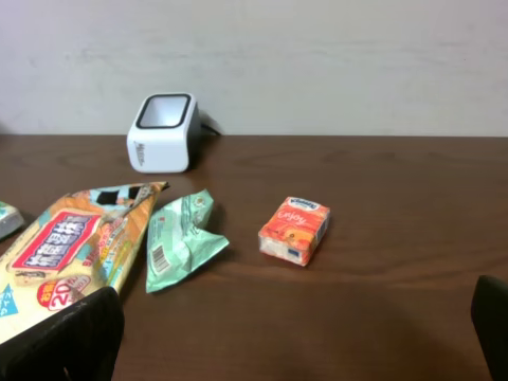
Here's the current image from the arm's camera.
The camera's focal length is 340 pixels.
the orange carton near [291, 233] fingertip range	236 mm.
the green packet near [183, 245] forward separation from fingertips along the tool axis	190 mm.
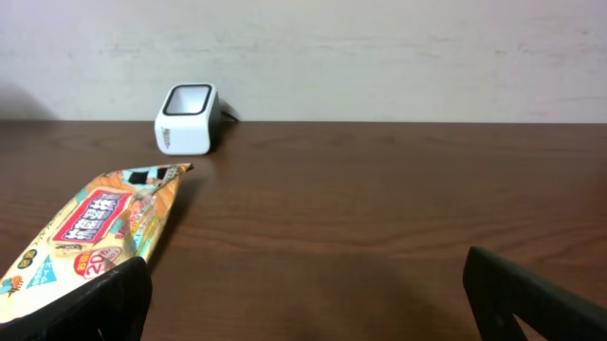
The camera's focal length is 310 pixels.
the packet near [104, 230] fingertip range	283 mm.
